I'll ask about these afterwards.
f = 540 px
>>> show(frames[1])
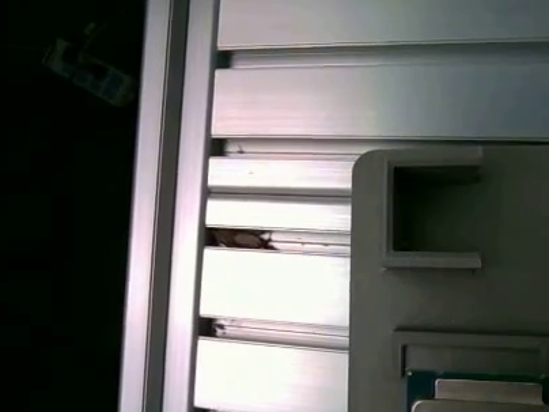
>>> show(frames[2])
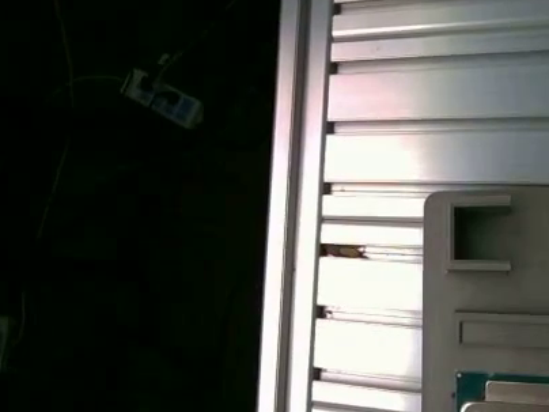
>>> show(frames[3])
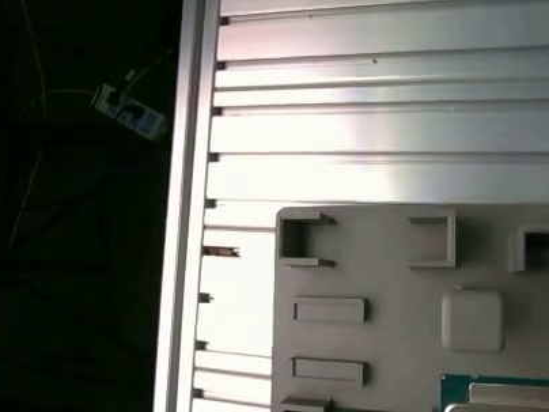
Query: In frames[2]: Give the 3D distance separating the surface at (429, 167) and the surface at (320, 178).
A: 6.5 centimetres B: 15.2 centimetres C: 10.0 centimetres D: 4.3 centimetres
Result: A: 6.5 centimetres
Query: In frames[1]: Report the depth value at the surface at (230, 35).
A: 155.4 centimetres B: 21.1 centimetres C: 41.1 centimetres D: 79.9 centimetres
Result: B: 21.1 centimetres
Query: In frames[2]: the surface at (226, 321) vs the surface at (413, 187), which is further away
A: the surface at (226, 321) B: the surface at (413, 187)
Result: A: the surface at (226, 321)
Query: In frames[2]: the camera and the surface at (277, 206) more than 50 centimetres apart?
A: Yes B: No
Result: B: No
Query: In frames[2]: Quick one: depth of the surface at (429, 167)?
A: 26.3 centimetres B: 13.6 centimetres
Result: A: 26.3 centimetres
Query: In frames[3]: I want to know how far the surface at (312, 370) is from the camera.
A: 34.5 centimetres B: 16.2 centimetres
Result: A: 34.5 centimetres
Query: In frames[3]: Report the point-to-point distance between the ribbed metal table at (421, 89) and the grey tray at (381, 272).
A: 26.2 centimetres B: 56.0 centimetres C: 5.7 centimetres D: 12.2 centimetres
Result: D: 12.2 centimetres
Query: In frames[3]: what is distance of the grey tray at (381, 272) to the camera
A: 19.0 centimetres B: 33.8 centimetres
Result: B: 33.8 centimetres
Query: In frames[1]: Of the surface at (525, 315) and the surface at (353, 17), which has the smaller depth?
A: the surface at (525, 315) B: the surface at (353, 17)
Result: A: the surface at (525, 315)
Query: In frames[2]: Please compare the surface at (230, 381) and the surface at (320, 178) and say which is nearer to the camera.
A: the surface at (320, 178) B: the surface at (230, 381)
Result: A: the surface at (320, 178)
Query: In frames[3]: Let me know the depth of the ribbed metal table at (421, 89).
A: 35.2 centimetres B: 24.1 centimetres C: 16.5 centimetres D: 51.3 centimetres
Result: A: 35.2 centimetres
